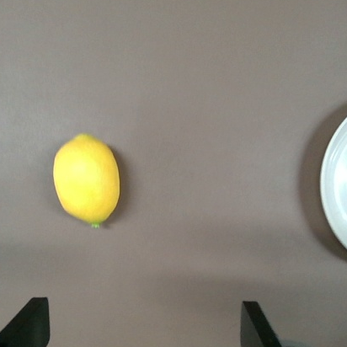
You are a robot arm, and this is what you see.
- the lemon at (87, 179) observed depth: 299 millimeters
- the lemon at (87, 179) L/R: Left
